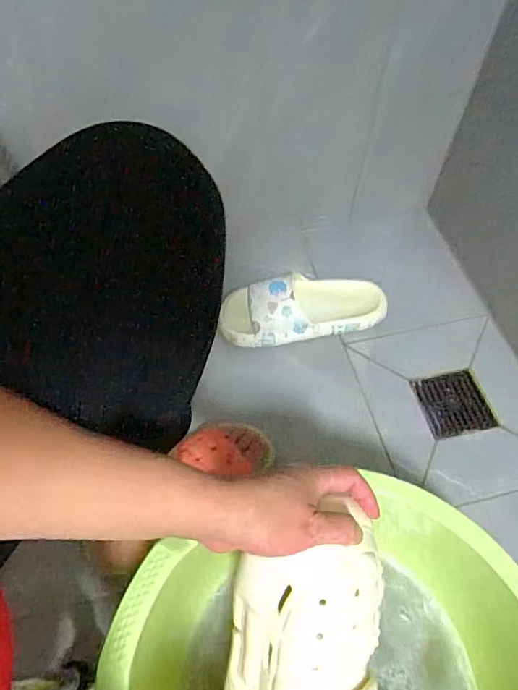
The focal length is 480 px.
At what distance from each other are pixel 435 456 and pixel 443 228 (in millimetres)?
393

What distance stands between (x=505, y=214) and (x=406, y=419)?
37.6cm

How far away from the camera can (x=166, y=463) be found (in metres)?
0.303

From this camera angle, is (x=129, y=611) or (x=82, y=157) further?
(x=129, y=611)

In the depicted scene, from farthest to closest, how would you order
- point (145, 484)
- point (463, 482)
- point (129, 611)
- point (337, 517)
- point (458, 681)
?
1. point (463, 482)
2. point (458, 681)
3. point (129, 611)
4. point (337, 517)
5. point (145, 484)

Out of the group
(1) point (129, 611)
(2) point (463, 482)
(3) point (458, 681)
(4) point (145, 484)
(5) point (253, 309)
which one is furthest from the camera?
(5) point (253, 309)

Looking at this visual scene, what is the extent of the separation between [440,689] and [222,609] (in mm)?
236

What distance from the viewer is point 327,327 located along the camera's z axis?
0.738 metres

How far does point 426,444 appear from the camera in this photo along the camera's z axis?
677 millimetres

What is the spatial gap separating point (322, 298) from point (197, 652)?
0.504m

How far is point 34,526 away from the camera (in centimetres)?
26.9

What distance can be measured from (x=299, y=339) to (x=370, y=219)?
27.8cm

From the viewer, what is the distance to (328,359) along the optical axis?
29.34 inches

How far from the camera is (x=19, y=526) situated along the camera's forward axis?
0.266 meters

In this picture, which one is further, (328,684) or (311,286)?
(311,286)

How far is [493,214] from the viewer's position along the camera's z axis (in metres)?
0.785

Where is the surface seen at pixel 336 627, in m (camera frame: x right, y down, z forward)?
(0.056, 0.205, 0.349)

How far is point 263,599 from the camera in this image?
1.193ft

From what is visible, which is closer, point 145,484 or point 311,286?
point 145,484

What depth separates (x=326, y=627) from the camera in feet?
1.136

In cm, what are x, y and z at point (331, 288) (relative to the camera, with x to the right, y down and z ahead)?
(11.7, -9.0, 77.2)

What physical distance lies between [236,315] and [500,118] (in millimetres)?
483

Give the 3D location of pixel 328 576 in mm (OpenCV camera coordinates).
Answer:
(50, 167, 347)
